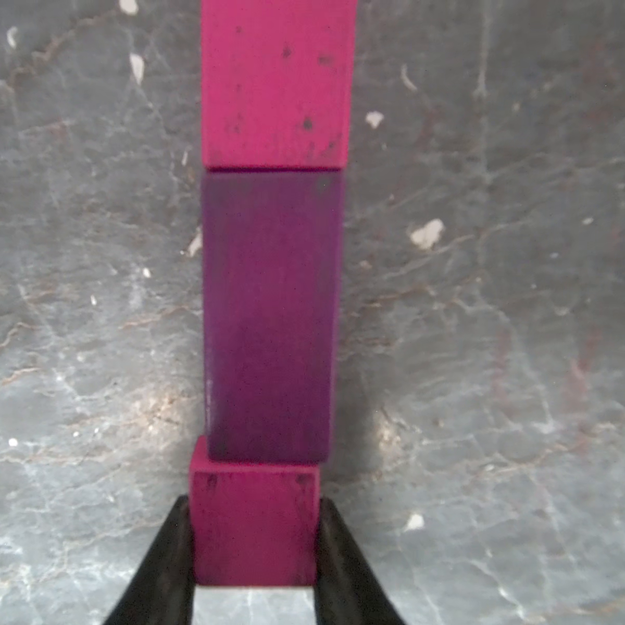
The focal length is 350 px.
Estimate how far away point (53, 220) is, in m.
0.09
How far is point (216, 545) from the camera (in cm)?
8.3
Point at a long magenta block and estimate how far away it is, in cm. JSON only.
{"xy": [252, 504], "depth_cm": 8.0}
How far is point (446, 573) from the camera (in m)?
0.10
